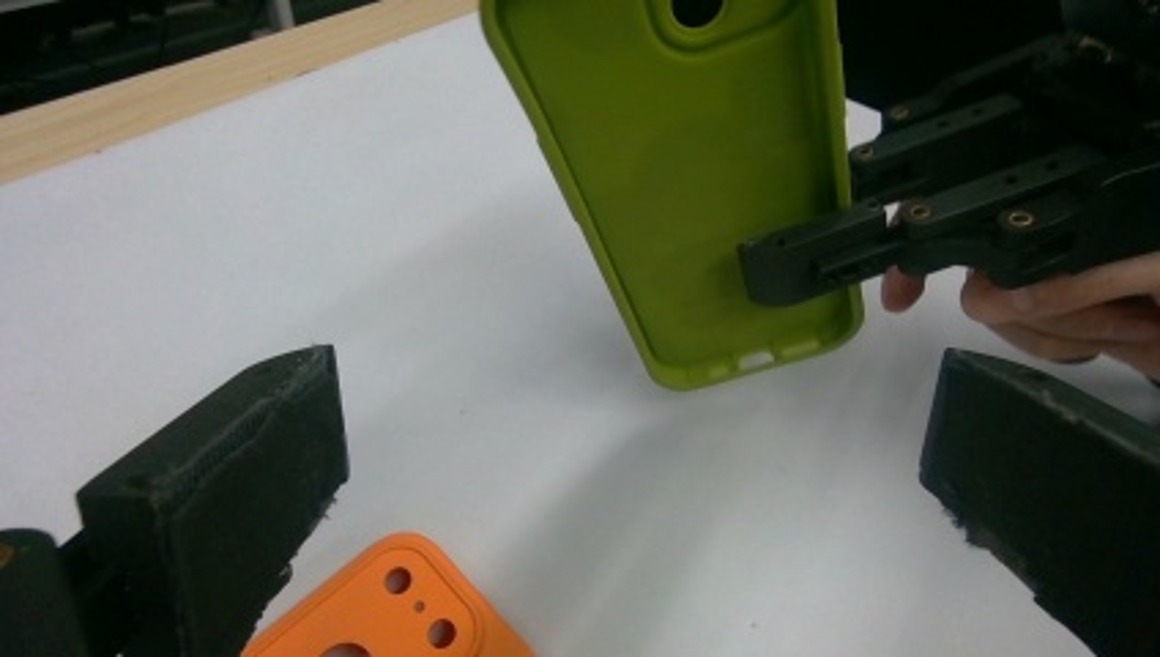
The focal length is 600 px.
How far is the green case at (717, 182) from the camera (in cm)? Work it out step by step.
True size ≈ 7.9 cm
Endpoints: (566, 196), (846, 172)
Size in the image = √((846 − 566)² + (196 − 172)²) = 281 px
Depth = focal length × true size ÷ size in the image = 600 × 7.9 ÷ 281 = 16.9 cm
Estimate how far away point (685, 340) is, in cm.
21.4
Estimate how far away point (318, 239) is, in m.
0.280
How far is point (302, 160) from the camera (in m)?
0.315
